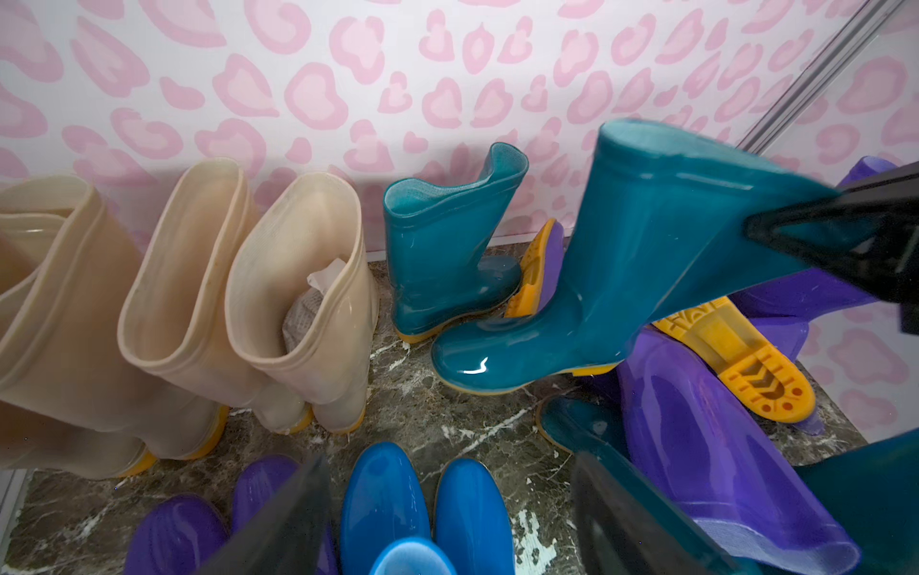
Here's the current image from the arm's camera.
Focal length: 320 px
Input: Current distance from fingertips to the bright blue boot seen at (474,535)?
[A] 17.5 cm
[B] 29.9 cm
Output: B
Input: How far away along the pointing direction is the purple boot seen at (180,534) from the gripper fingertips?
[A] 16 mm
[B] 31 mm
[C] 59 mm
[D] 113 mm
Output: D
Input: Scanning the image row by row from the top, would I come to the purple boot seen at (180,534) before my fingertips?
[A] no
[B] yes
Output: A
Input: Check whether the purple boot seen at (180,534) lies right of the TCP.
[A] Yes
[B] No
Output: B
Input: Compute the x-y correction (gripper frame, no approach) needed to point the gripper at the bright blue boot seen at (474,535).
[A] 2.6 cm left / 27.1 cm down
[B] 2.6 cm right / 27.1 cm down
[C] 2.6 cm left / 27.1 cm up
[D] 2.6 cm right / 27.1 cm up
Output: B
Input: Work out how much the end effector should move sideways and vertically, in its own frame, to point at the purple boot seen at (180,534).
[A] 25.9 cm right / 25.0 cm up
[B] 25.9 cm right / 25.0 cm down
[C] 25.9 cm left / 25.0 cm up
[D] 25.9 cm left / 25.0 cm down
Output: D
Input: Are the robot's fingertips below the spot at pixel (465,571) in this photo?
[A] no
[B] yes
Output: A
